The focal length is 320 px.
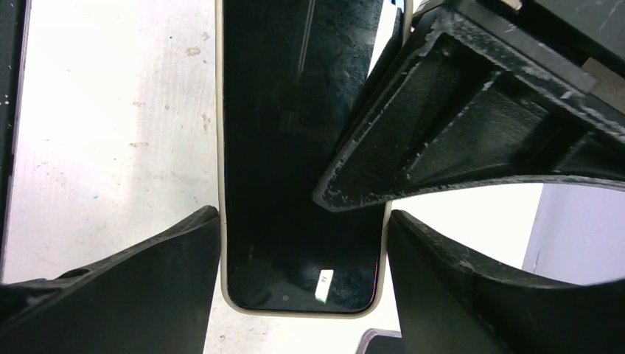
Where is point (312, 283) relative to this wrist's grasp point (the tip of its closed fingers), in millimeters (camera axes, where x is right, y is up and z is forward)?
(4, -29, -8)

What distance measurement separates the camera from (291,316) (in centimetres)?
14.5

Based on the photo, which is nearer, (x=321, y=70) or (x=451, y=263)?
(x=451, y=263)

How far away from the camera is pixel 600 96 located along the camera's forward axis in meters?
0.090

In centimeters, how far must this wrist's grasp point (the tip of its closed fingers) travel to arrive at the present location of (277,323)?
25.3

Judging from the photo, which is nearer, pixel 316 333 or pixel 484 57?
pixel 484 57

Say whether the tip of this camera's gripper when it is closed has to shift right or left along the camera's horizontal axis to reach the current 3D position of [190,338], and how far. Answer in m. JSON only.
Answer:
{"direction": "left", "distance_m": 0.037}

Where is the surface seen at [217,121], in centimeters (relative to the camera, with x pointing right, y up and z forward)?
(-3.8, 2.2, 13.0)

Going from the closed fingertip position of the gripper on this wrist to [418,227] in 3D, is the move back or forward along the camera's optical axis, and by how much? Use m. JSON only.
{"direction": "back", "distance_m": 0.032}

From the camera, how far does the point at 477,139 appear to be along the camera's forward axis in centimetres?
10.8

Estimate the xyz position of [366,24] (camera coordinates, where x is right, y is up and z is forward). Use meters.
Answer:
(0.022, 0.058, 0.121)

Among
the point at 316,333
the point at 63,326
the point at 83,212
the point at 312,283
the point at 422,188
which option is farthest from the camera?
the point at 316,333

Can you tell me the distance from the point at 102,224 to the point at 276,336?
0.707 feet

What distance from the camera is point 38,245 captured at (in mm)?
243

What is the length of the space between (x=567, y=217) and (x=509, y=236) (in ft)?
0.398

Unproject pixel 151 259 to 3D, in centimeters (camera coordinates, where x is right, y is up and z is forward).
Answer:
(-4.3, -2.2, 8.6)

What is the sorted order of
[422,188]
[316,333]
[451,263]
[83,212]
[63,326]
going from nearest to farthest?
[63,326], [451,263], [422,188], [83,212], [316,333]

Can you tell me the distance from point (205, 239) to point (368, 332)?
366 millimetres

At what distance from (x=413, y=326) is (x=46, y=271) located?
11.05 inches

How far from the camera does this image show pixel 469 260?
8.7 centimetres

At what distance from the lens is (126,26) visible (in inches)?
9.65

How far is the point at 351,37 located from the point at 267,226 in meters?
0.083

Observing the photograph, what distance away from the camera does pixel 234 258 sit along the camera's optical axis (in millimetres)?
138

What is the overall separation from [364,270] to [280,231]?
0.041m

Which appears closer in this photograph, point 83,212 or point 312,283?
point 312,283

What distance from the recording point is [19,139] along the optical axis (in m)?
0.227

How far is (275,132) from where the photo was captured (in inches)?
5.10
